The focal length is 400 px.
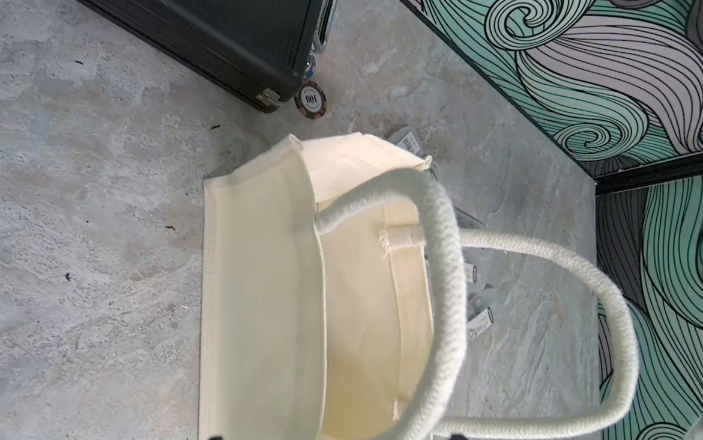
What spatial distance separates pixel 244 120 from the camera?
38.0 centimetres

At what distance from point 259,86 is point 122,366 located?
0.786 feet

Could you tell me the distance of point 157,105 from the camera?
1.088 ft

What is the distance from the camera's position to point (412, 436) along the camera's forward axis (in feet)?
0.479

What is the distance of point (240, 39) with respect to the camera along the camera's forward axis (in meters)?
0.329

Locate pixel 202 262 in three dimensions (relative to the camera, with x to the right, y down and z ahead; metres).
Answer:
(-0.127, 0.034, 0.334)

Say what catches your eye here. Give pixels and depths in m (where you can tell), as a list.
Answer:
- poker chip (311,98): 0.442 m
- canvas bag (266,318)

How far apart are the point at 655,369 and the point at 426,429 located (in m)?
0.862

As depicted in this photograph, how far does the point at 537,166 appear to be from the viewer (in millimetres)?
764

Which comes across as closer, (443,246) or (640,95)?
(443,246)

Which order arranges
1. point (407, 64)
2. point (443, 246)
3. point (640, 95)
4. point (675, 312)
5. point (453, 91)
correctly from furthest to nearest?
point (675, 312), point (640, 95), point (453, 91), point (407, 64), point (443, 246)

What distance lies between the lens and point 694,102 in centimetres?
71.5

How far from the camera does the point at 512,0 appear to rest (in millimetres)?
600

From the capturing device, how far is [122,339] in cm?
29.0

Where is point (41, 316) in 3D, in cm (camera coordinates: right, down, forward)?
(-20.9, 6.1, 26.2)

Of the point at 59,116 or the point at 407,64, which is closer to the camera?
the point at 59,116

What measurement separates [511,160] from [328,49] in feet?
1.289

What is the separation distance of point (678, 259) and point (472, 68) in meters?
0.552
